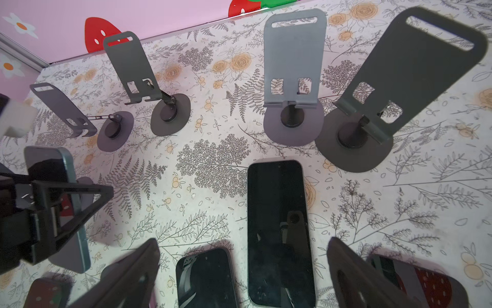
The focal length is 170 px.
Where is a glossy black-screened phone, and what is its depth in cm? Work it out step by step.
Location: (280, 277)
Edge pixels: (247, 238), (308, 233)
Span in pixels = √((308 - 247)² + (238 - 233)²) = 61 px
True span ≈ 7.0 cm
Distance = focal length × true span / span in pixels = 170 × 7.0 / 61 = 19.5 cm
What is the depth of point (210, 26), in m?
0.380
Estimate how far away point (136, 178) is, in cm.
28.8
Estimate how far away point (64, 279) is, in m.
0.259
